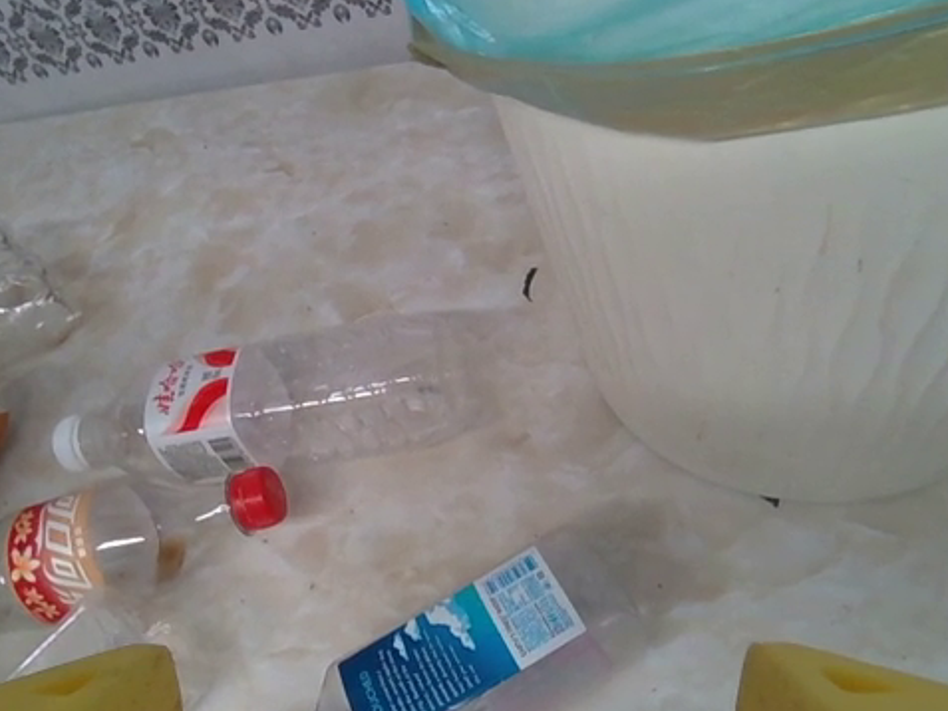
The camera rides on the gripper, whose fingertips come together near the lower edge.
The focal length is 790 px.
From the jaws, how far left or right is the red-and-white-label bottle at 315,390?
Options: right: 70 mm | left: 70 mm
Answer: left: 70 mm
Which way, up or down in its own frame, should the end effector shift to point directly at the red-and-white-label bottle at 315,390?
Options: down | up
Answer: down
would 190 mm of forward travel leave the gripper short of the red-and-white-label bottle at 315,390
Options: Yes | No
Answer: Yes
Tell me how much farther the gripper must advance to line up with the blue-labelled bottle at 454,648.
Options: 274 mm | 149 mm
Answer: 149 mm
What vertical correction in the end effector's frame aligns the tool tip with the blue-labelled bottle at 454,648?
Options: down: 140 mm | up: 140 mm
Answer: down: 140 mm
